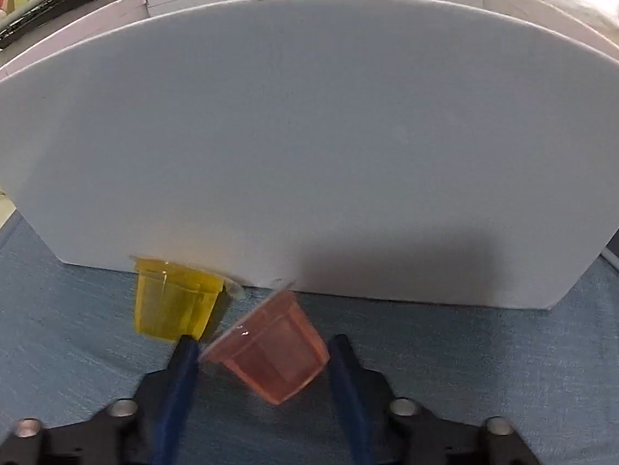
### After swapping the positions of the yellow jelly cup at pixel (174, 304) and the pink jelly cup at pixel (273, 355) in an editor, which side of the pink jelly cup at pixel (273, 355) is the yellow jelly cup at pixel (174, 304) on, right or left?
Right.

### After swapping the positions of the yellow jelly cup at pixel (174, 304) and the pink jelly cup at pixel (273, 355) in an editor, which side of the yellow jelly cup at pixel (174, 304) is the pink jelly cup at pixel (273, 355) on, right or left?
Left.

